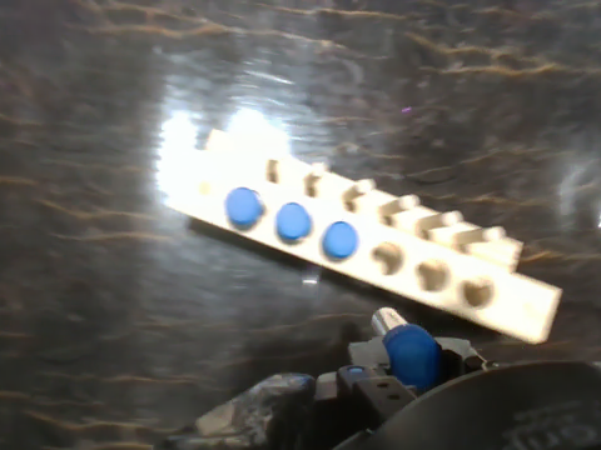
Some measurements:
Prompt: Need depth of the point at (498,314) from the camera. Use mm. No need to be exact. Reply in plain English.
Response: That's 339 mm.

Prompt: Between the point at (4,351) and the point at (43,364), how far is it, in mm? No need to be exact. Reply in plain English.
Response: I'd say 27 mm.

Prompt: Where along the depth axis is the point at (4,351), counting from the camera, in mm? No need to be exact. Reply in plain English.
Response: 396 mm, roughly.

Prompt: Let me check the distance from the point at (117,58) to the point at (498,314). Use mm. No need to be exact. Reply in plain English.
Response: Looks like 311 mm.

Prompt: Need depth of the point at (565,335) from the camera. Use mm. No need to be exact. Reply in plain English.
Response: Around 427 mm.

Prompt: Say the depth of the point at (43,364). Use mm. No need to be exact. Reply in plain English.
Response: I'd say 398 mm.

